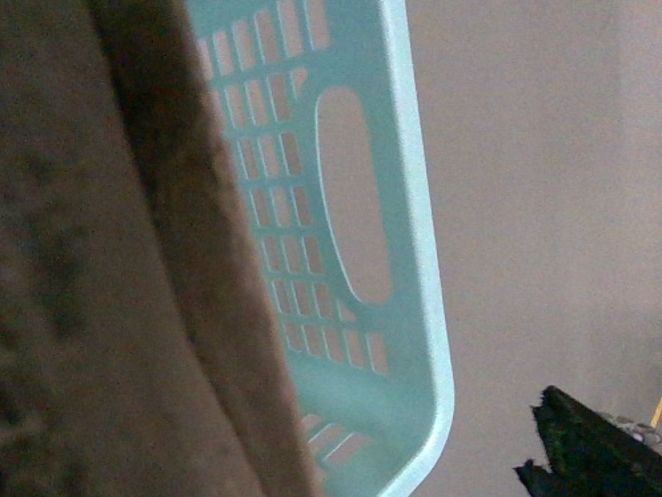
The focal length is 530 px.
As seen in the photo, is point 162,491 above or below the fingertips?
Below

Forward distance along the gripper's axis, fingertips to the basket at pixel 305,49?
Approx. 18.0 cm

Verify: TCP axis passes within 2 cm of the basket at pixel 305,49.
Nope

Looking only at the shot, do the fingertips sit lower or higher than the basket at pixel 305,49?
Lower

